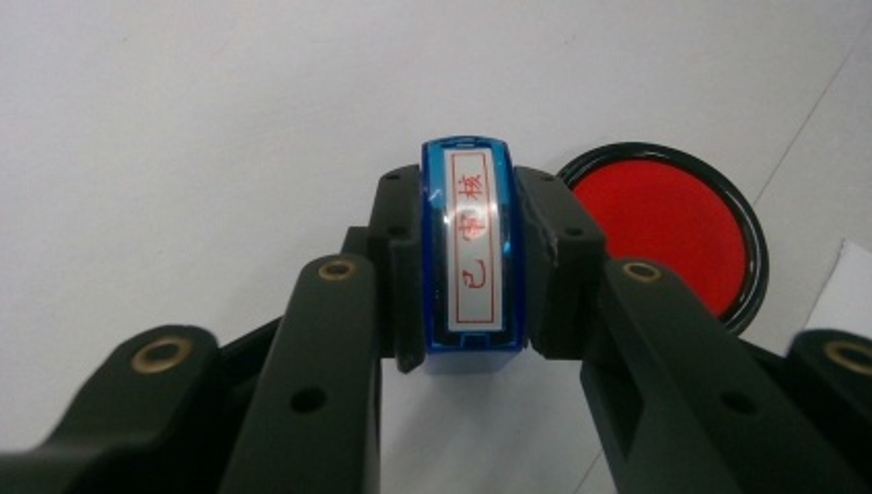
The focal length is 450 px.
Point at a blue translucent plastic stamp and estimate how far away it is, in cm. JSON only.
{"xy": [474, 262], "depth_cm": 10.0}
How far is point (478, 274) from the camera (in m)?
0.099
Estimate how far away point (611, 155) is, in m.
0.142
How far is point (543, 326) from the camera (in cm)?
9.1
